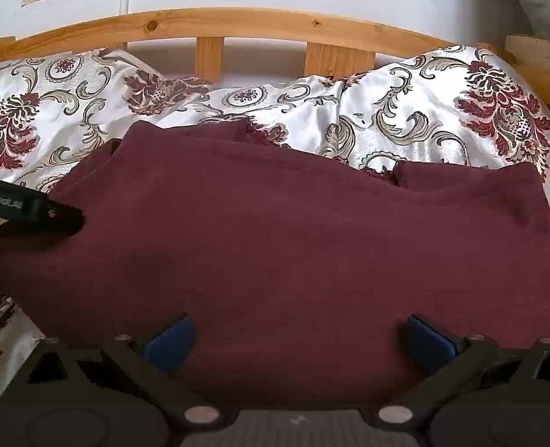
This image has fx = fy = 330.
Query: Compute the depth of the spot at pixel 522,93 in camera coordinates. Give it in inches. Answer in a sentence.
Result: Relative to the camera, the spot at pixel 522,93 sits at a depth of 13.0 inches.
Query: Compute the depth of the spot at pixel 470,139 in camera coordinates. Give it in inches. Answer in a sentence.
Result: Relative to the camera, the spot at pixel 470,139 sits at a depth of 12.0 inches.
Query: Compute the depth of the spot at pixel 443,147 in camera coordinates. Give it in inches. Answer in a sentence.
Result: Relative to the camera, the spot at pixel 443,147 sits at a depth of 12.0 inches.
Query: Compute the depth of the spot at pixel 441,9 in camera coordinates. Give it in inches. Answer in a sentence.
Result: Relative to the camera, the spot at pixel 441,9 sits at a depth of 19.7 inches.
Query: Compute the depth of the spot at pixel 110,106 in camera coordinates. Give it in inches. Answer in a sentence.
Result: Relative to the camera, the spot at pixel 110,106 sits at a depth of 17.7 inches.
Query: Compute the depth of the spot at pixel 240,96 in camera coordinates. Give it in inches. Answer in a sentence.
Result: Relative to the camera, the spot at pixel 240,96 sits at a depth of 18.5 inches.
